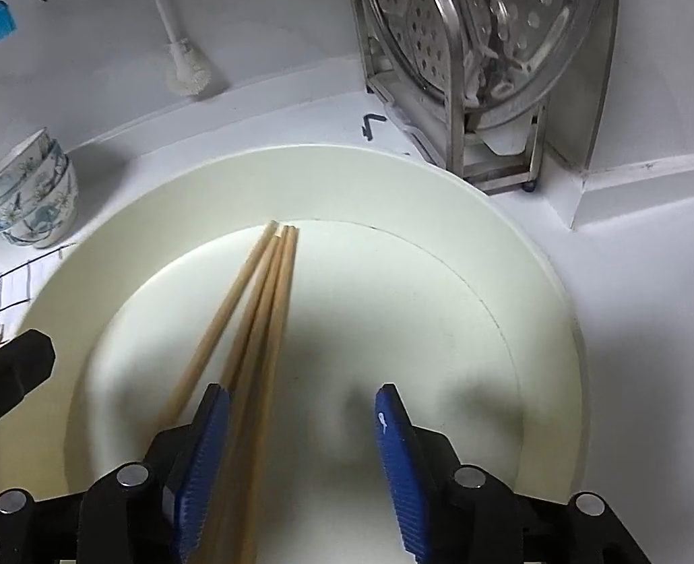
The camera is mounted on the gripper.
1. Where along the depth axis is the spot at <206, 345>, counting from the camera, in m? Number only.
0.230
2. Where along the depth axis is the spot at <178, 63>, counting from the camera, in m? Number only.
0.360
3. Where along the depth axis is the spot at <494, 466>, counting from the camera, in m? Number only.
0.171
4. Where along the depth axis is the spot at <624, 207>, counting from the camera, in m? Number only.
0.274
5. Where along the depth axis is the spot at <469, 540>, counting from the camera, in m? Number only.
0.061
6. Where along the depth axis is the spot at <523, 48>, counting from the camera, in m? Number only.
0.176
